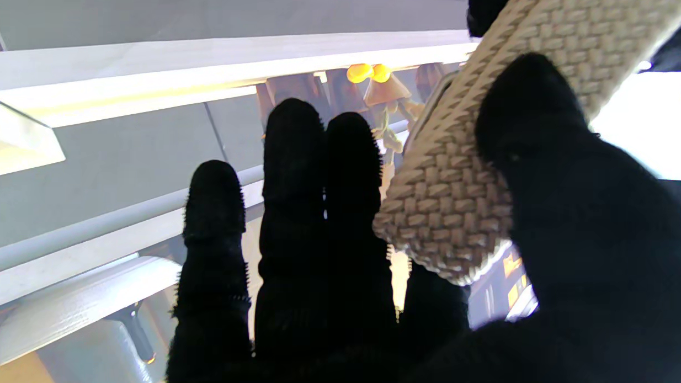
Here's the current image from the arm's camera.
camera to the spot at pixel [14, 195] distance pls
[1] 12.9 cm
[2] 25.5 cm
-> [2] 25.5 cm
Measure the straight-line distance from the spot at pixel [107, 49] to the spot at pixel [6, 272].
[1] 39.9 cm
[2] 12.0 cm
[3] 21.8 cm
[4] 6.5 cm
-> [3] 21.8 cm
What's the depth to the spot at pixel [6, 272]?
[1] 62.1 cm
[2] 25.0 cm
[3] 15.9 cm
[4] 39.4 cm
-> [2] 25.0 cm
